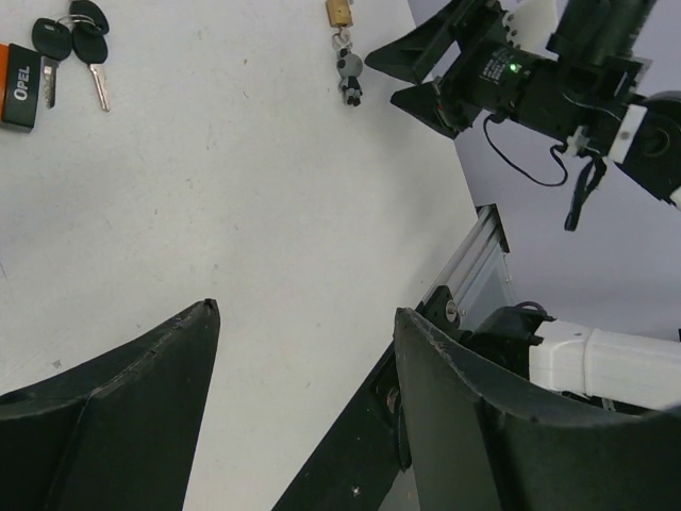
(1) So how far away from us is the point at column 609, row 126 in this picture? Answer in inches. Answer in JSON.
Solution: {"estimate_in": 13.6}
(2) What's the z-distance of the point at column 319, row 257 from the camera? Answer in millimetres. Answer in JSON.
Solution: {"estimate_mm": 458}
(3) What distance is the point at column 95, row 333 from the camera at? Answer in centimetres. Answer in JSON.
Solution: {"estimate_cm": 29.5}
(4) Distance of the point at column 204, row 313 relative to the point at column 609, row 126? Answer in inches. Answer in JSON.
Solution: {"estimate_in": 13.3}
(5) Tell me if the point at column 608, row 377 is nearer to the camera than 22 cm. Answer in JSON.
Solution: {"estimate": false}
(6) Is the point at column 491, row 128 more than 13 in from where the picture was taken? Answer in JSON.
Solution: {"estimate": true}
